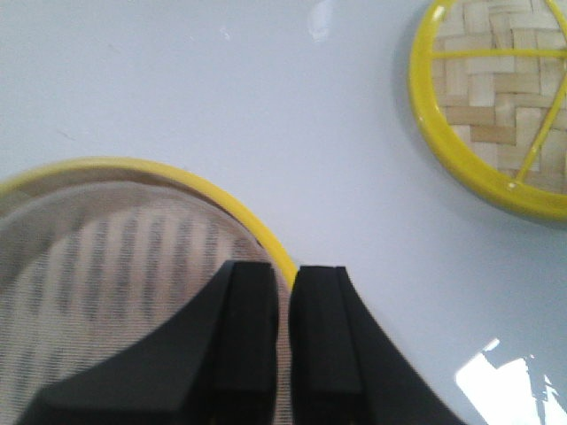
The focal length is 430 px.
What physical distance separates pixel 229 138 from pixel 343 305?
0.266 m

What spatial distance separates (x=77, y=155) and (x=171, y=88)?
0.092 metres

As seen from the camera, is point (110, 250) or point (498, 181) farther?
point (498, 181)

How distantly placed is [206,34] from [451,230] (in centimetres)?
25.5

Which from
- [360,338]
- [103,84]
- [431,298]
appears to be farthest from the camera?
[103,84]

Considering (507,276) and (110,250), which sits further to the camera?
(507,276)

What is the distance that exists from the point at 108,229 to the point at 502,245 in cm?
26.6

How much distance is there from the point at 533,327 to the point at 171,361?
0.297m

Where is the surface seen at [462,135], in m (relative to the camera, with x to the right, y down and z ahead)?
(0.127, -0.041, 0.313)

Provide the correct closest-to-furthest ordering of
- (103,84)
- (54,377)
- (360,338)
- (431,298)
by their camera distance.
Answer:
(360,338) → (54,377) → (431,298) → (103,84)

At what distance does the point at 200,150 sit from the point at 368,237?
146mm

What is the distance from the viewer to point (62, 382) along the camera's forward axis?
0.065 m

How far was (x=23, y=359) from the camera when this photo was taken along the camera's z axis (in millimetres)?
250

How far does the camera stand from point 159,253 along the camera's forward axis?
0.870 ft

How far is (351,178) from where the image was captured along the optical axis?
0.330 m

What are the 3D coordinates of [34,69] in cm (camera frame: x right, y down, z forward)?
(-21.3, -10.5, 37.3)

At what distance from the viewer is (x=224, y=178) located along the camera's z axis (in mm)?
336

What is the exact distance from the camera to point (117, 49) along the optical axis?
0.374 metres

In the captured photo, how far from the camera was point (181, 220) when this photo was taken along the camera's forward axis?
275mm

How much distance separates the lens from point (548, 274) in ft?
0.993

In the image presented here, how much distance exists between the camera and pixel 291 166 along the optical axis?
1.101ft

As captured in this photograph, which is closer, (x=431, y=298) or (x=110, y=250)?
(x=110, y=250)

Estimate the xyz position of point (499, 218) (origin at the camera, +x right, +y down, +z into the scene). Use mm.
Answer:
(155, 18, 315)
